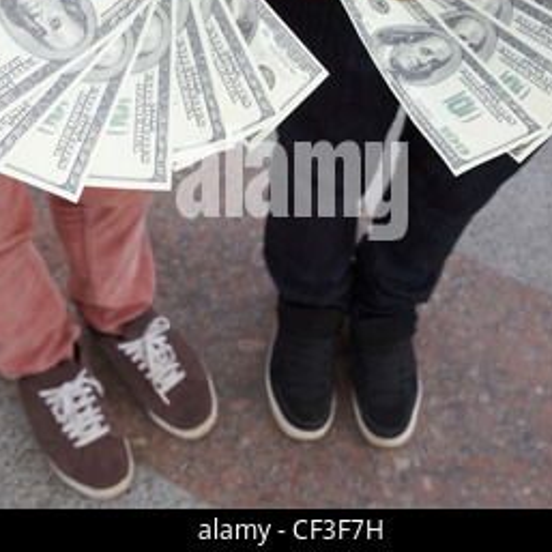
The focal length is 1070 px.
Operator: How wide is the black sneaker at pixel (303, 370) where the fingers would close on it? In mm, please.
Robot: The black sneaker at pixel (303, 370): about 95mm.
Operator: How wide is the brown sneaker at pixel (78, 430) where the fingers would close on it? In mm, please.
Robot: The brown sneaker at pixel (78, 430): about 104mm.
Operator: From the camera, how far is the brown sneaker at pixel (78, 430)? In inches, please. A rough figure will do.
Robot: I'd say 56in.
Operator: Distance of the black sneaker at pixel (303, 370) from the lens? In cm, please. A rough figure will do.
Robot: About 152cm from the camera.
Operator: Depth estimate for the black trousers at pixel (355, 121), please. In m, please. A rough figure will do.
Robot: Roughly 1.26m.
